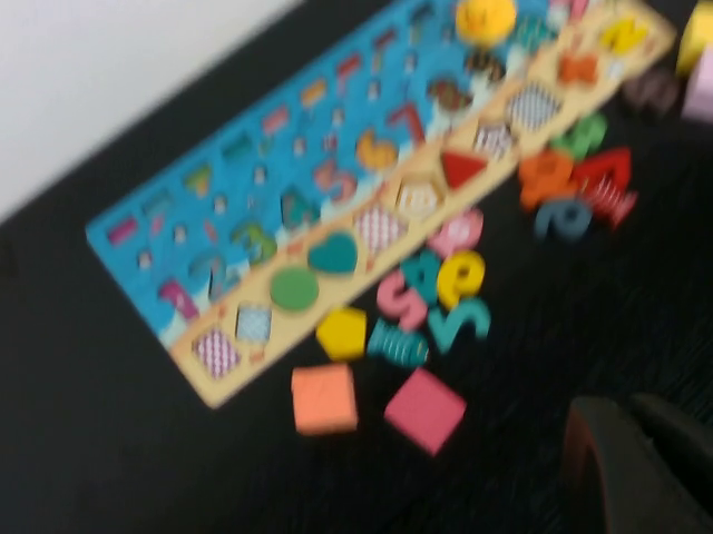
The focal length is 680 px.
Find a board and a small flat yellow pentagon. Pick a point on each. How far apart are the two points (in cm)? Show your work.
Board: pixel (146, 256), depth ≈ 51.8 cm
Small flat yellow pentagon: pixel (342, 332), depth ≈ 47.2 cm
Offset across the image ≈ 16.0 cm
Depth offset = 51.8 - 47.2 = 4.6 cm
Total distance = √(offset across the image² + depth offset²) = √(16.0² + 4.6²) = 16.6 cm
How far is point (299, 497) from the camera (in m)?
0.44
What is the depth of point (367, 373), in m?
0.46
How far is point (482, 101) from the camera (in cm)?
53.2
